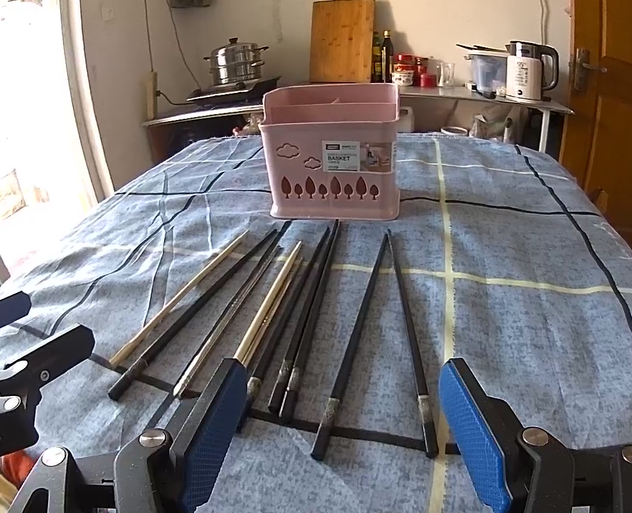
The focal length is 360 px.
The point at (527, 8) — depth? 1178mm
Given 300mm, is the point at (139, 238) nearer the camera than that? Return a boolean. false
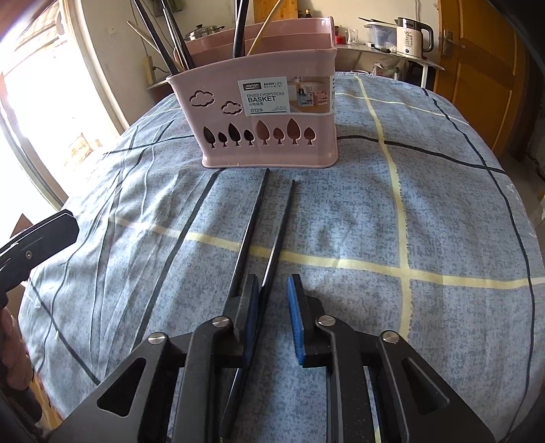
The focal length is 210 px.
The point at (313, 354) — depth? 65mm
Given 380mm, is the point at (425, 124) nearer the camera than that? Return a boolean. true
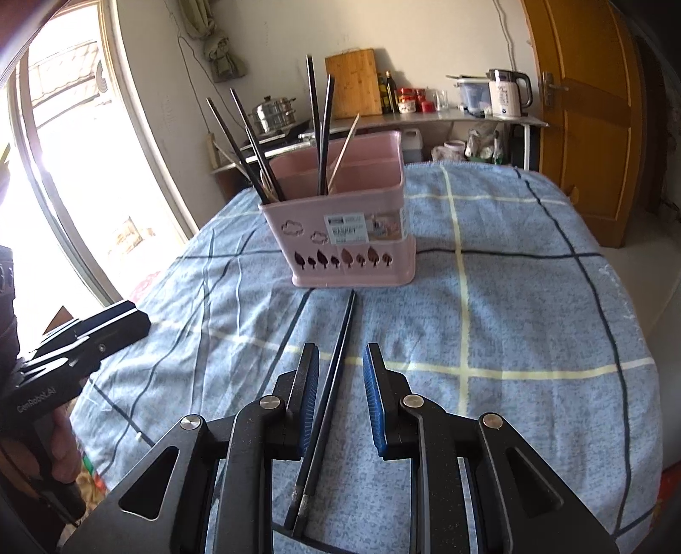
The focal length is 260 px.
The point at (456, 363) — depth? 190mm
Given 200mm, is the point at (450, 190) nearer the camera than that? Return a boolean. false
